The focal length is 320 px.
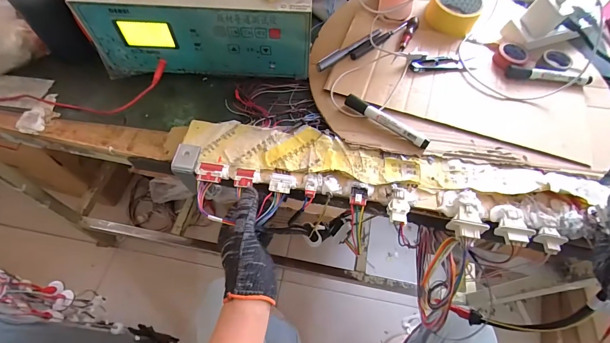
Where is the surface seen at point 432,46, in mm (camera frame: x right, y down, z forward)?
(218, -215, 547)

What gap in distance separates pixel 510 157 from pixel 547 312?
38.76 inches

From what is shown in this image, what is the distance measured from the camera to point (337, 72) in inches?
19.88

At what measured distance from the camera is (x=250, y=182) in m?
0.418

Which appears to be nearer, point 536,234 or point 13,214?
point 536,234

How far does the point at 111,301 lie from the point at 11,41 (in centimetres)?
91.8

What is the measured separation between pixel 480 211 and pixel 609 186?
0.641ft

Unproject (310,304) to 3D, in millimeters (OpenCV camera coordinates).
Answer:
(20, 456, 1090)

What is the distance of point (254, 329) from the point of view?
13.73 inches

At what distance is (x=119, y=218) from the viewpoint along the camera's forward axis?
118.4 cm

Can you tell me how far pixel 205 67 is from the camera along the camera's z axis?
49.9cm

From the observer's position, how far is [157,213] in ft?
3.956

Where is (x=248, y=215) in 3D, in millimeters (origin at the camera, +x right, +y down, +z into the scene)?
(-66, 50, 368)

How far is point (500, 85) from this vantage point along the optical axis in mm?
501

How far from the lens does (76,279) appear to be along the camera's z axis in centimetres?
110.3

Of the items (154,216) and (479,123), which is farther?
(154,216)

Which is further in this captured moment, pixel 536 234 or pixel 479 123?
pixel 479 123

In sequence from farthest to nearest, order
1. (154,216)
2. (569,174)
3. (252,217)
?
1. (154,216)
2. (569,174)
3. (252,217)

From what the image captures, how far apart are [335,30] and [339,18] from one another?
1.16 inches

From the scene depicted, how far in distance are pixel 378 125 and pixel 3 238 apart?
5.334 ft

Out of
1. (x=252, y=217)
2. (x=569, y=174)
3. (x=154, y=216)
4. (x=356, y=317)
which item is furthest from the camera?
(x=154, y=216)

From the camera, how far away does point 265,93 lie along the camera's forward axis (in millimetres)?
514

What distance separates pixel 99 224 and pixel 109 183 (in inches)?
7.73
